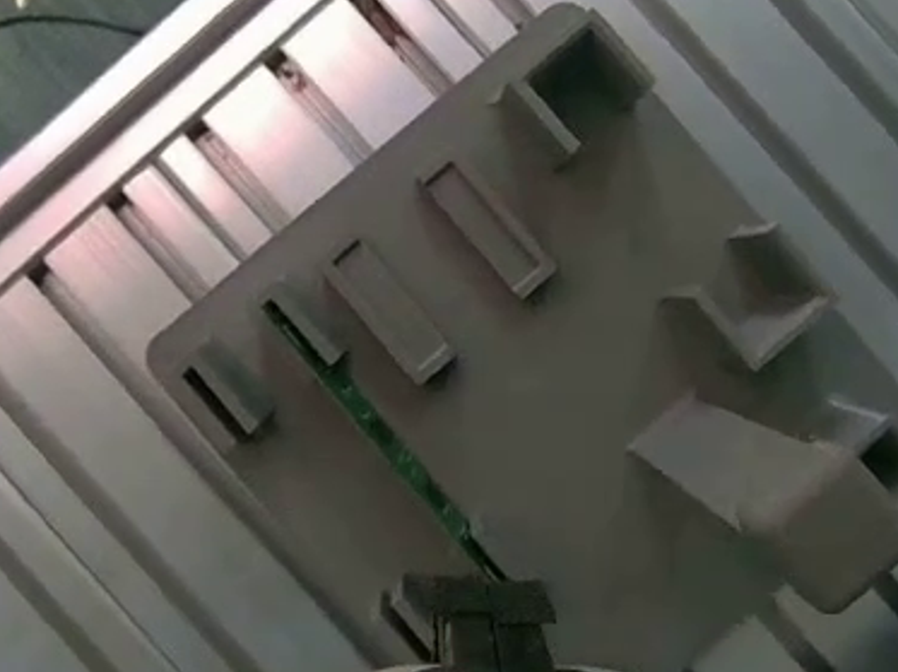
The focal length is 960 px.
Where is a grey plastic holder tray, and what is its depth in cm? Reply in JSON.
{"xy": [535, 297], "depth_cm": 34.8}
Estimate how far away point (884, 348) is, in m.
0.354
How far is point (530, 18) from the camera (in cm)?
36.0
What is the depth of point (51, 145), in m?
0.356
